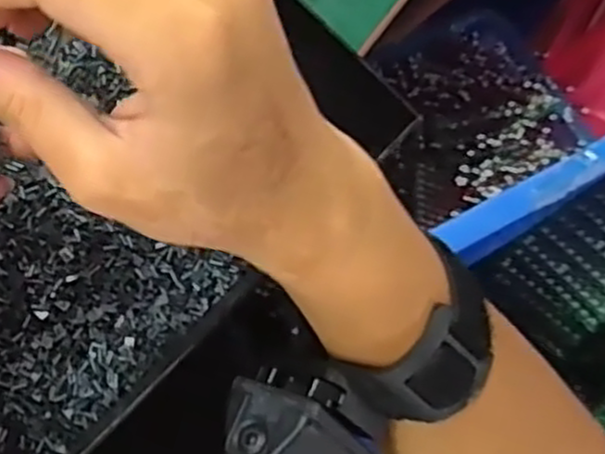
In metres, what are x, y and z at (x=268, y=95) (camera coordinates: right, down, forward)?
(-0.010, -0.034, 0.191)

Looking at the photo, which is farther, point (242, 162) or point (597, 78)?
point (597, 78)

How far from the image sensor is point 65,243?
300 mm

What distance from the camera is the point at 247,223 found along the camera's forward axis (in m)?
0.208

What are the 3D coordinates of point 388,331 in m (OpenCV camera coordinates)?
(0.024, 0.032, 0.238)

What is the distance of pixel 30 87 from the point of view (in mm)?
189

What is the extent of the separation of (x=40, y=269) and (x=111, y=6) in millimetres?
161

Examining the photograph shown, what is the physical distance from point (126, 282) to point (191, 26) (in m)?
0.165

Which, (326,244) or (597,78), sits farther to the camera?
(597,78)

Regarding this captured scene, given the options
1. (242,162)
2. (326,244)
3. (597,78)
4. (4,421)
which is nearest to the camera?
(242,162)

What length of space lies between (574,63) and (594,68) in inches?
1.35

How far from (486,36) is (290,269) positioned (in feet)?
2.552

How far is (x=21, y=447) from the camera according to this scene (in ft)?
0.940

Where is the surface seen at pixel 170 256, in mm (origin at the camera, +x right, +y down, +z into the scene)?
(-59, 13, 317)

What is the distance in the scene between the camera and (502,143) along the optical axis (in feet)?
2.549

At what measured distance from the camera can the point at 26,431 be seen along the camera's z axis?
28.7cm

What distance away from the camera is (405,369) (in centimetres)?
24.7

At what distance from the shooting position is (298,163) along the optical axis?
209 mm

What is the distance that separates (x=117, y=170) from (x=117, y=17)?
1.68 inches

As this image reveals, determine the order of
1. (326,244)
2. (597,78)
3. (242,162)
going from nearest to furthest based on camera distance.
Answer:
(242,162), (326,244), (597,78)

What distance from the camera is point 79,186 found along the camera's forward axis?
192mm

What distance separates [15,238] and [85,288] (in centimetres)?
3.7
